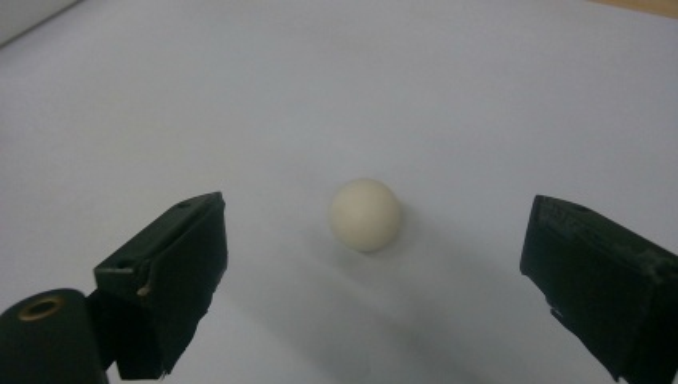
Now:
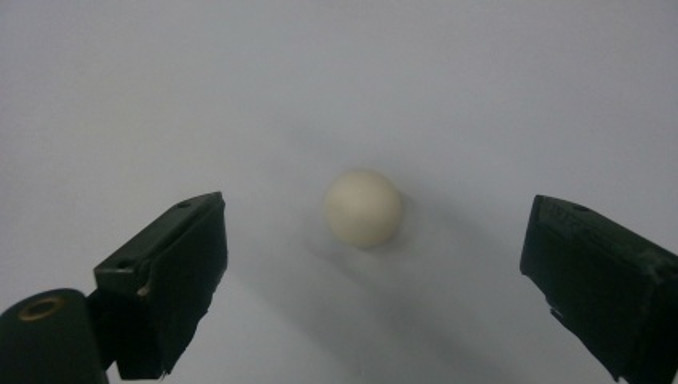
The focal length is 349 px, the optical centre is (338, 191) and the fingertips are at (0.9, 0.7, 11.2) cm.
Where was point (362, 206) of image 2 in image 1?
[365, 212]
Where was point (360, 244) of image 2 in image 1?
[363, 247]
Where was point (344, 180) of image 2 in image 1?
[349, 187]
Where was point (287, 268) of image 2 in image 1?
[291, 272]
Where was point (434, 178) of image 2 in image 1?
[433, 189]
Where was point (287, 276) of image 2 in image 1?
[291, 280]
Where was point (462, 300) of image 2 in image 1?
[465, 301]
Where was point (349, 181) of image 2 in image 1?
[353, 189]
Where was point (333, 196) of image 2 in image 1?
[337, 202]
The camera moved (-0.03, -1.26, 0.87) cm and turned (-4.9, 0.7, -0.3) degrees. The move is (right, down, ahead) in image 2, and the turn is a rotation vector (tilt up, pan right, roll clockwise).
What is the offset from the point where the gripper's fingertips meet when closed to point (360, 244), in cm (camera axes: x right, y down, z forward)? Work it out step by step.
Match in image 1: (363, 247)
Lens distortion: small
Corrected for the turn = (363, 247) rotated by (4.9, -0.7, 0.3) degrees = (358, 217)
Parallax in y = 217 − 244 = -27 px
Pixels from centre = 217 − 191 = 26 px
Depth = (focal length × move down − pixels from centre × move ahead) / parallax = (349 × (-1.26) − 26 × 0.87) / (-27) = (-439.74 − 22.62) / (-27) = -462.36 / (-27) = 17.1 cm
Right of the camera = (x − centre x) × depth / focal length = (360 − 338) × 17.1 / 349 = 1.1 cm
Down from the camera = (y − centre y) × depth / focal length = (244 − 191) × 17.1 / 349 = 2.6 cm
Offset = (right, down, depth) − fingertips = (1.1, 2.6, 17.1) − (0.9, 0.7, 11.2) = (0.2, 1.9, 5.9) cm
Would closing now pinch that exact spot? no
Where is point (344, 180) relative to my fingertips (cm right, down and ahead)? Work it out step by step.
Match in image 1: (349, 187)
Lens distortion: small
Corrected for the turn = (349, 187) rotated by (4.9, -0.7, 0.3) degrees = (345, 157)
Parallax in y = 157 − 180 = -23 px
Pixels from centre = 157 − 191 = -34 px
Depth = (focal length × move down − pixels from centre × move ahead) / parallax = (349 × (-1.26) − (-34) × 0.87) / (-23) = (-439.74 − (-29.58)) / (-23) = -410.16 / (-23) = 17.8 cm
Right of the camera = (x − centre x) × depth / focal length = (344 − 338) × 17.8 / 349 = 0.3 cm
Down from the camera = (y − centre y) × depth / focal length = (180 − 191) × 17.8 / 349 = -0.6 cm
Offset = (right, down, depth) − fingertips = (0.3, -0.6, 17.8) − (0.9, 0.7, 11.2) = (-0.6, -1.3, 6.6) cm
Would closing now pinch that exact spot? no
